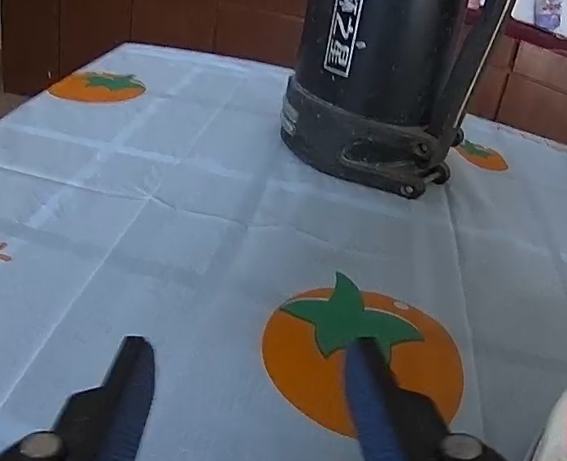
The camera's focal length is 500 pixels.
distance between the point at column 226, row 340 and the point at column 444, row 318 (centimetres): 10.9
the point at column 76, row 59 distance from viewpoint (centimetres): 212.4
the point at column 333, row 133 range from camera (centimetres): 32.1
